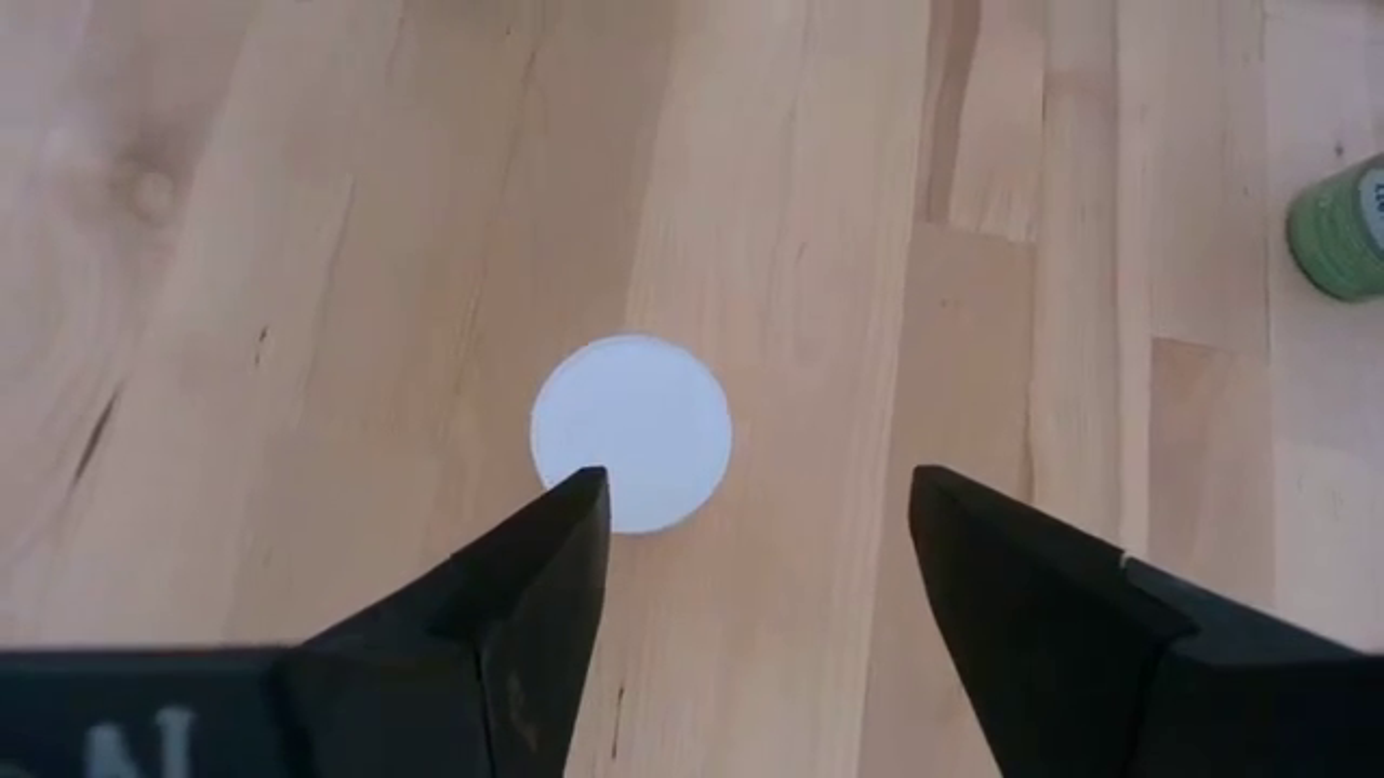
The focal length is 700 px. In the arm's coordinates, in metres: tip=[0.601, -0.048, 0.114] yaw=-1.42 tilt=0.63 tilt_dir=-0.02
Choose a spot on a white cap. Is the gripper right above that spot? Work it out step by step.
White cap: pixel (630, 431)
Spot straight below the gripper: (679, 537)
Offset right in the picture ≈ -0.019 m
Offset up in the picture ≈ 0.020 m
Picture right, in the arm's axes = (cos(yaw), sin(yaw)) = (cos(-1.42), sin(-1.42)) = (0.150, -0.989)
Picture up, in the arm's axes = (-sin(yaw), cos(yaw)) = (0.989, 0.150)
Move = offset right · picture right + offset up · picture up = -0.019 · (0.150, -0.989) + 0.020 · (0.989, 0.150) = (0.017, 0.022) m
Target = tip + move = (0.601, -0.048) + (0.017, 0.022) = (0.618, -0.026) m
Distance to move = √(0.017² + 0.022²) = 0.028 m
Lined up (within 0.02 m)? 0.028 ≥ 0.02, so no
